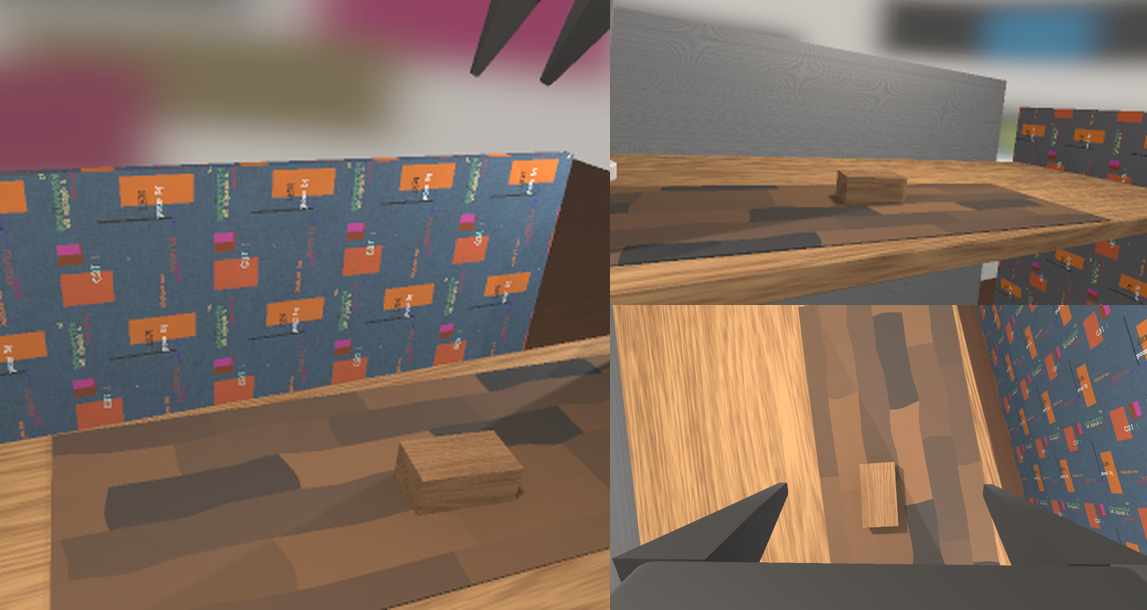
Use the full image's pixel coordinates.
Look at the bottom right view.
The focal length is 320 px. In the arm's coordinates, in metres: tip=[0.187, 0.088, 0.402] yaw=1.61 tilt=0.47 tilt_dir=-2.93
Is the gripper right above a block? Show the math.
Block: at (879, 495)
Spot straight below the gripper: (902, 487)
Gap right in the image ≈ -0.032 m
Gap up in the image ≈ -0.012 m
Image right, in the arm's axes = (cos(yaw), sin(yaw)) = (cos(1.61), sin(1.61)) = (-0.039, 0.999)
Image up, in the arm's axes = (-sin(yaw), cos(yaw)) = (-0.999, -0.039)
Move = gap right · image right + gap up · image up = -0.032 · (-0.039, 0.999) + (-0.012) · (-0.999, -0.039) = (0.013, -0.032) m
Target = tip + move = (0.187, 0.088) + (0.013, -0.032) = (0.200, 0.056) m
Distance to move = √(0.013² + (-0.032)²) = 0.035 m
Lined up (within 0.02 m)? 0.035 ≥ 0.02, so no
